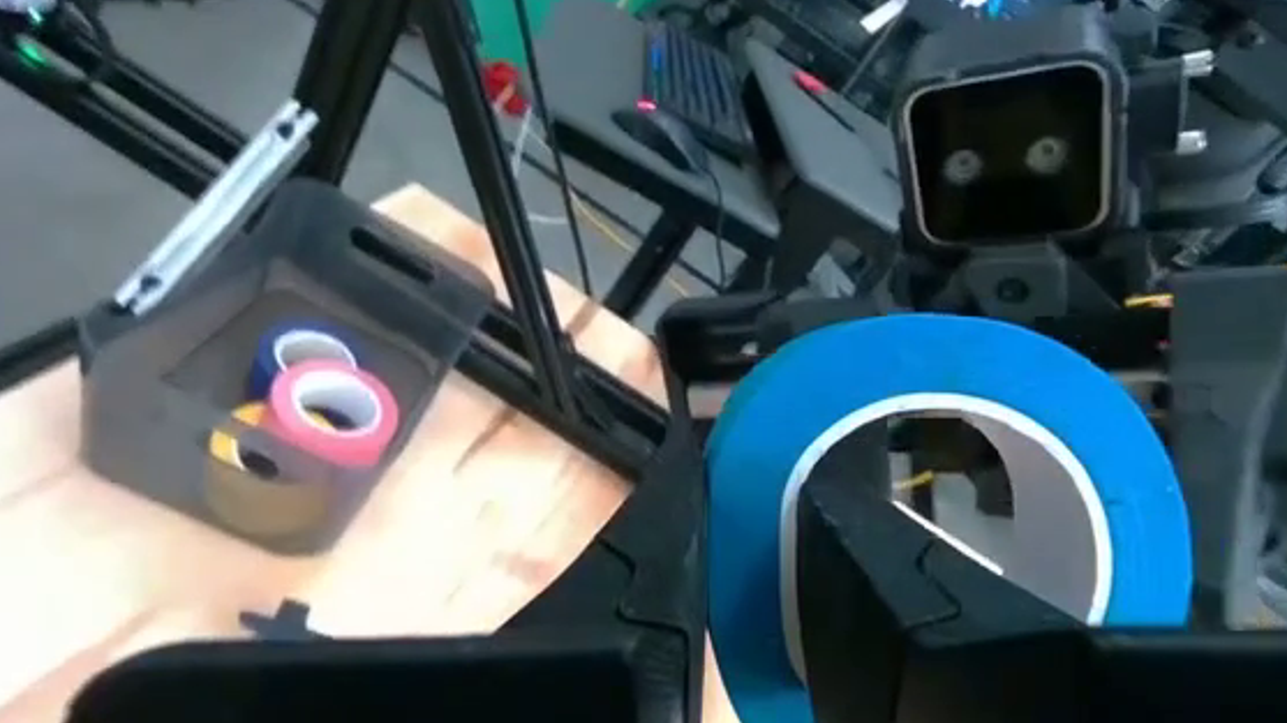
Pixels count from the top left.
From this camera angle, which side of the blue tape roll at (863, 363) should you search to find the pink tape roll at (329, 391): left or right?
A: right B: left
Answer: B
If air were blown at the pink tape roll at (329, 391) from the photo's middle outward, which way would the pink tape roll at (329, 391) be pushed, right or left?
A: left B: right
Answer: A
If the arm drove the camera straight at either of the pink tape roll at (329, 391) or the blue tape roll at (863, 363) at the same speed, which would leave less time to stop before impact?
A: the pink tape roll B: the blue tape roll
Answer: B
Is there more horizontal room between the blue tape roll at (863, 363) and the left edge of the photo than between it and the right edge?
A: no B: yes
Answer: B
